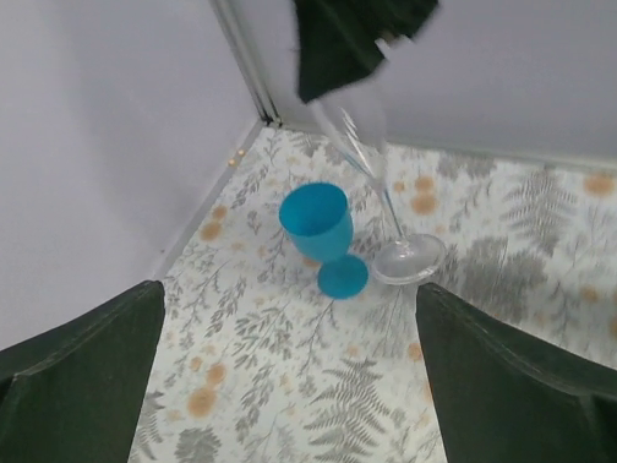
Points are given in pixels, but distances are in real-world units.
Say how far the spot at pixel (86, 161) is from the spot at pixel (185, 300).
The straight-line distance between the spot at pixel (86, 161) and the spot at pixel (185, 300) is 25.5 centimeters.
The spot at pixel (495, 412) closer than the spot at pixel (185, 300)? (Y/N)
Y
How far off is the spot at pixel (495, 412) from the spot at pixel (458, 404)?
The spot at pixel (495, 412) lies at a distance from the spot at pixel (458, 404) of about 2.1 centimeters.
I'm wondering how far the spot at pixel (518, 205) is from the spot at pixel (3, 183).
As the crow flies, the spot at pixel (3, 183) to the spot at pixel (518, 205) is 68.0 centimeters.
